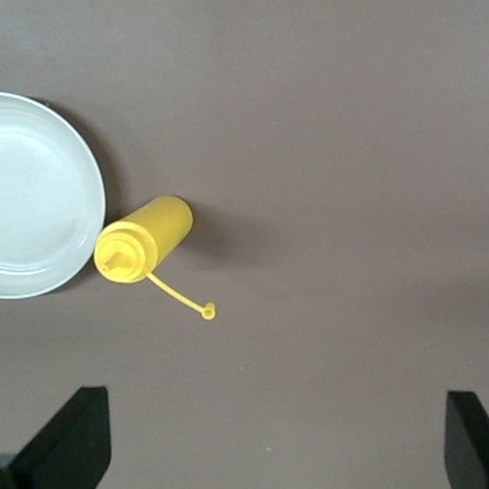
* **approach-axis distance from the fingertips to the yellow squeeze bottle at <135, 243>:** 26.1 cm
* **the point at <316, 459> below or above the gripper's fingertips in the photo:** below
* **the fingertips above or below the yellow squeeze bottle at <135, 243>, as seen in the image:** below
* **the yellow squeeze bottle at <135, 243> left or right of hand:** left
